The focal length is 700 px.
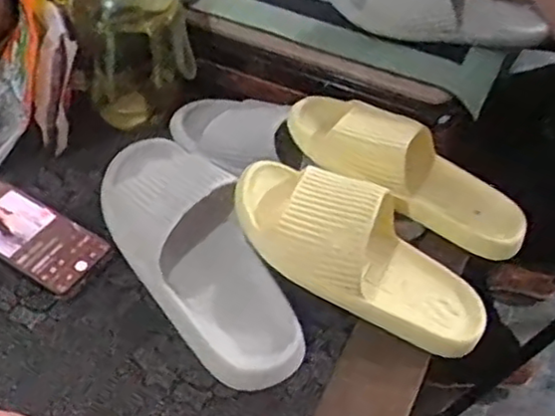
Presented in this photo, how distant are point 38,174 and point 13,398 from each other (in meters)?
0.253

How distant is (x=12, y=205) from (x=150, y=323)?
0.655 ft

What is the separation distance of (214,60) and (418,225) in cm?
30.5

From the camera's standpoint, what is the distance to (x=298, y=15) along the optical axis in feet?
2.524

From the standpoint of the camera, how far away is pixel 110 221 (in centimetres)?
67.4

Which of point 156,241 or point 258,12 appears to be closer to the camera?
point 156,241

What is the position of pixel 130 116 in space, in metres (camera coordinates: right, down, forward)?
(-0.168, -0.104, 0.793)

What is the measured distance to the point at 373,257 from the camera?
636 millimetres

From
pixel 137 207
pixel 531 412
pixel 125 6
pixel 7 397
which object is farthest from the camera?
pixel 531 412

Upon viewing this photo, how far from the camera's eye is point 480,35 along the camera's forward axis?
0.754 meters

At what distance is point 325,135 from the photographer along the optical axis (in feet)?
2.193

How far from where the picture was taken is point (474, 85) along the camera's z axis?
723 millimetres

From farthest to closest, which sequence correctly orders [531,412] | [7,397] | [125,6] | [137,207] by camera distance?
[531,412] > [125,6] > [137,207] > [7,397]

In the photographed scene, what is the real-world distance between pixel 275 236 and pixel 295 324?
0.080m

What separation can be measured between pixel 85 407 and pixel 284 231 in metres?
0.219

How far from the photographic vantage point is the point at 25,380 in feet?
1.917

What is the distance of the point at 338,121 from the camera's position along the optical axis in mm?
691

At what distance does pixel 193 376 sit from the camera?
0.585 meters

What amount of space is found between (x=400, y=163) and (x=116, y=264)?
281mm

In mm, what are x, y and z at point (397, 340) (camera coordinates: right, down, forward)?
(106, 118, 621)

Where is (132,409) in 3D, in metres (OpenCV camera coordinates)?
(-0.119, 0.165, 0.570)

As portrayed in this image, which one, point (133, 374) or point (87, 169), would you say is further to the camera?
point (87, 169)

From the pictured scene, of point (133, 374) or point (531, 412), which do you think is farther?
point (531, 412)
